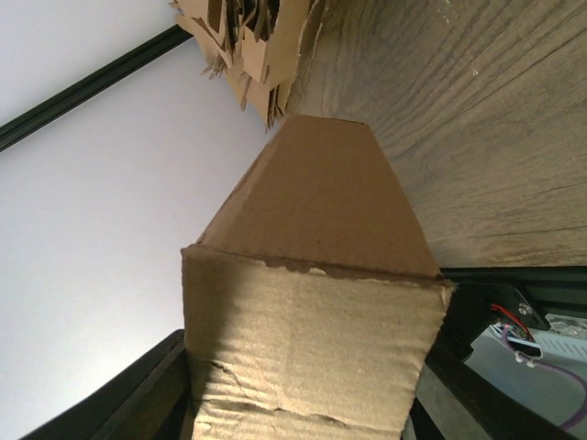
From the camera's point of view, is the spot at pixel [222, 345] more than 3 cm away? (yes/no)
yes
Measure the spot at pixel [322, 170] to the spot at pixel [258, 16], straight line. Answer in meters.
Straight-line distance, the spot at pixel [322, 170] to the spot at pixel [258, 16]: 0.337 m.
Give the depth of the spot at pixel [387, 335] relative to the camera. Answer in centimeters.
The z-distance from the camera to the spot at pixel [387, 335] is 6.7 cm.
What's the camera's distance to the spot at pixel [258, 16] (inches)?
The estimated depth of the spot at pixel [258, 16] from the camera is 14.8 in.
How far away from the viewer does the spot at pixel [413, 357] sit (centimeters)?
Measured from the camera, the spot at pixel [413, 357] is 6.9 cm away.
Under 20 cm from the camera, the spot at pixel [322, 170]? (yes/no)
yes
